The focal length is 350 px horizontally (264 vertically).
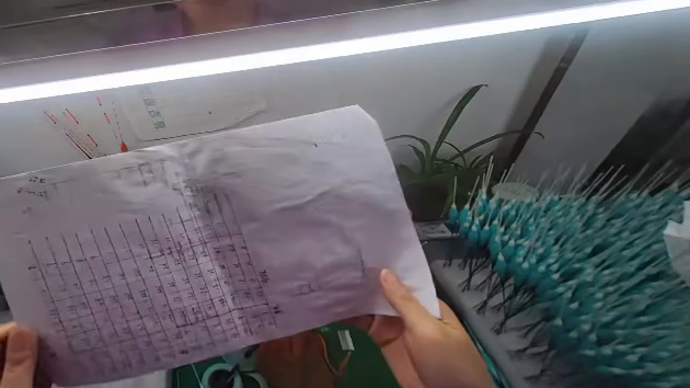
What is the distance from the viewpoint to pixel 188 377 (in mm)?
605

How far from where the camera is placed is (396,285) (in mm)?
308

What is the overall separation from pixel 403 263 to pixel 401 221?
42mm

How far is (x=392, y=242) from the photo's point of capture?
30.7 cm

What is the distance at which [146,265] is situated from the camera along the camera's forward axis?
0.230m

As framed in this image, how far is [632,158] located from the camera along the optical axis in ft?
2.736

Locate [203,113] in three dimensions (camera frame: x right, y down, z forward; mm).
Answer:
(-280, -220, 671)

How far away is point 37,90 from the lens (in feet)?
0.545

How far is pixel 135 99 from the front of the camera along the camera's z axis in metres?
0.567

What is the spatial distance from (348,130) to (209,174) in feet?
0.361

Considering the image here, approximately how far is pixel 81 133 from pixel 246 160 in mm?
569

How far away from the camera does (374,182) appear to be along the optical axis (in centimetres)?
28.7

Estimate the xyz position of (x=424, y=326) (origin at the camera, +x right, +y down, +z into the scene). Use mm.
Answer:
(45, 113, 287)

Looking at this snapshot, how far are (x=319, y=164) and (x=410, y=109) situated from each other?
2.004ft

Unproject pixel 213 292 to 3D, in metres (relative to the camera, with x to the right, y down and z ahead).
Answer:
(-0.095, 0.098, 0.262)

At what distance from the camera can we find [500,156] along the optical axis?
101.7 cm

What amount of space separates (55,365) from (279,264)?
188mm
